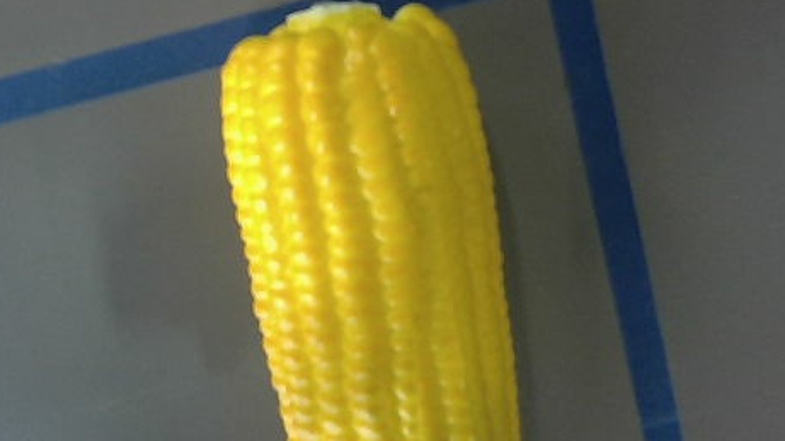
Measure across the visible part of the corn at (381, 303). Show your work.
Actual size ≈ 4.8 cm
Edges: (259, 321), (502, 286)
Apparent size = √((502 - 259)² + (321 - 286)²) = 246 px
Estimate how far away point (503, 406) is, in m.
0.157
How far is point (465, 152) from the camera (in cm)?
14.7
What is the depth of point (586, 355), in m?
0.198
